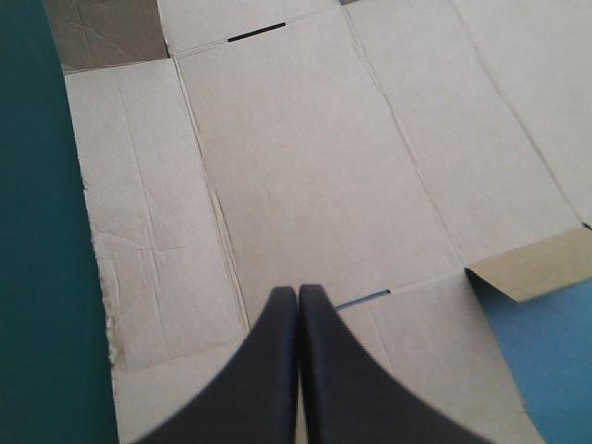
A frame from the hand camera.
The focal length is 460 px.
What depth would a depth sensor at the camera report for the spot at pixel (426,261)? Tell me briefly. 37.0 centimeters or so.
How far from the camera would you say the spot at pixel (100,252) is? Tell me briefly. 39.5 centimeters from the camera.
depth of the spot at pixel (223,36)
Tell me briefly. It's about 45.8 centimeters away.
